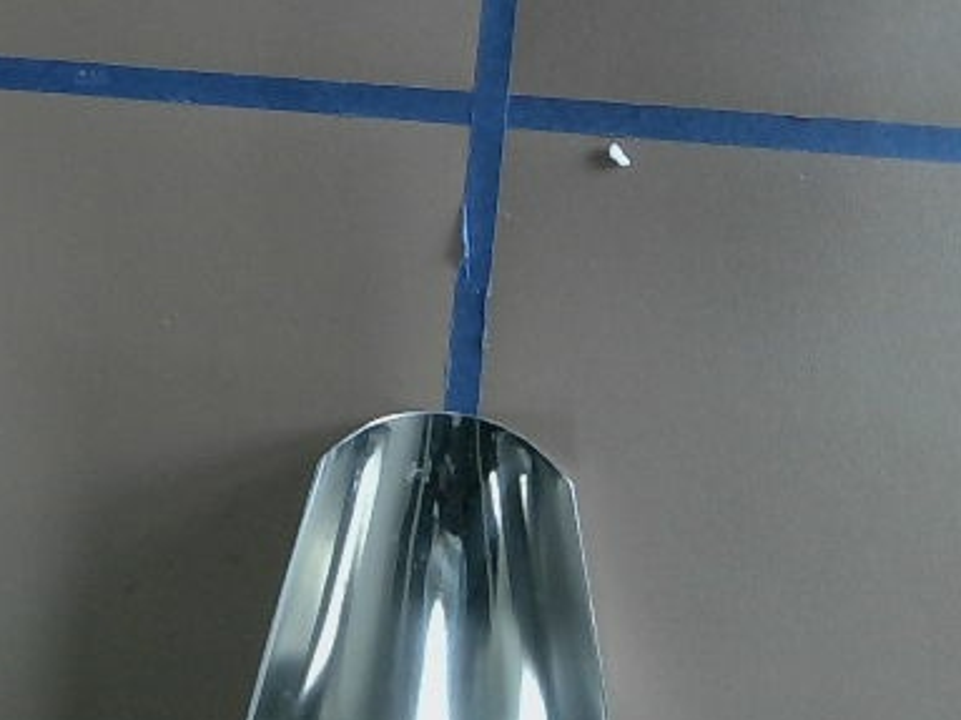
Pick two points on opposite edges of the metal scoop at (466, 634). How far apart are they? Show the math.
True span ≈ 8.9 cm
Opposite edges: (269, 634), (593, 634)
Span in pixels = 593 - 269 = 324 px
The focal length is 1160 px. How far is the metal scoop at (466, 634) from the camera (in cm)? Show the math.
Depth = focal length × true span / span in pixels = 1160 × 8.9 / 324 = 31.9 cm
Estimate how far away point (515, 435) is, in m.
0.33
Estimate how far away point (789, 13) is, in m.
0.33
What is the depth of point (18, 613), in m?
0.35
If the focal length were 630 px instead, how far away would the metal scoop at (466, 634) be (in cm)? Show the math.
Depth = focal length × true span / span in pixels = 630 × 8.9 / 324 = 17.3 cm
